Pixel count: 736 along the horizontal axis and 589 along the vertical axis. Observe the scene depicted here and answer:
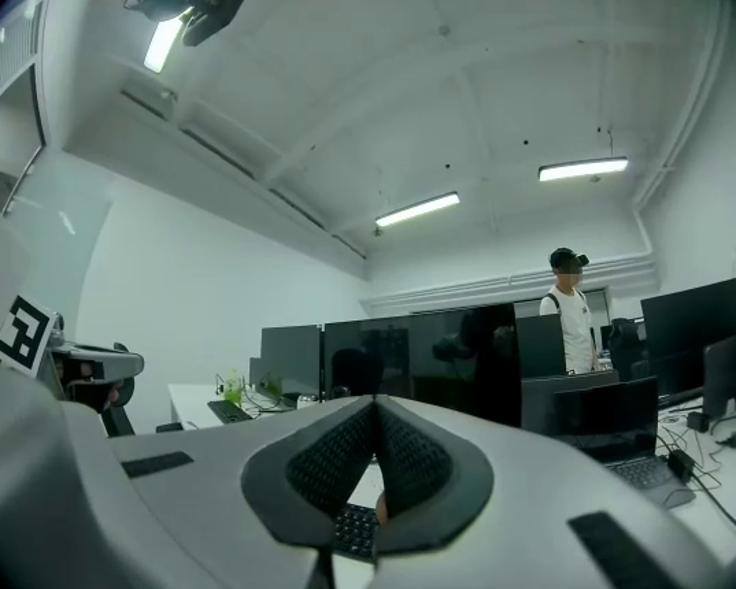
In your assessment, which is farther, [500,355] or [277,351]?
[277,351]

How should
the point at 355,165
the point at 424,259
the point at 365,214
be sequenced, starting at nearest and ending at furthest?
the point at 355,165 < the point at 365,214 < the point at 424,259

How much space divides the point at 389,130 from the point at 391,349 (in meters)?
2.603

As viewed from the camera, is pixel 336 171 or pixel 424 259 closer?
pixel 336 171

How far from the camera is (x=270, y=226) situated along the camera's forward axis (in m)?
2.782

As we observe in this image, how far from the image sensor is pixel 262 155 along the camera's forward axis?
2.402 meters

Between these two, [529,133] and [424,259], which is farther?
[424,259]

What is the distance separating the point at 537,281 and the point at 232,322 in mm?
4105

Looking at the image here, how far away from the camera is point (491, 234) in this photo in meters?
3.178

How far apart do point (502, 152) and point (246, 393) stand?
3.727 metres

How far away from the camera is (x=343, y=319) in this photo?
3.698 meters

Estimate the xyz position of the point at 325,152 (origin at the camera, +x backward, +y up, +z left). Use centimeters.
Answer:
(-242.1, 188.9, 57.6)

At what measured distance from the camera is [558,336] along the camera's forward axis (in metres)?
0.584

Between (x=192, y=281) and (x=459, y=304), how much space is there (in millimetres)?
3771

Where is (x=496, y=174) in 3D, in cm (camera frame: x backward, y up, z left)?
(-223.7, 159.4, -169.5)

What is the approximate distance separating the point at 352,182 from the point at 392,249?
5.974ft

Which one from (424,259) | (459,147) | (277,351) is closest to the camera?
(277,351)

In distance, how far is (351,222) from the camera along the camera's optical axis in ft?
11.640

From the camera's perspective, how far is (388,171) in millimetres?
2687

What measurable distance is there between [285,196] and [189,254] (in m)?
1.819

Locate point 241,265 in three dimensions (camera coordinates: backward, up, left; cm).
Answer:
(-229.2, 35.6, 153.1)

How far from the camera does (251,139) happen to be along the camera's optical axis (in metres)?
2.131

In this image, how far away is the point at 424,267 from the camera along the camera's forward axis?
386.6cm
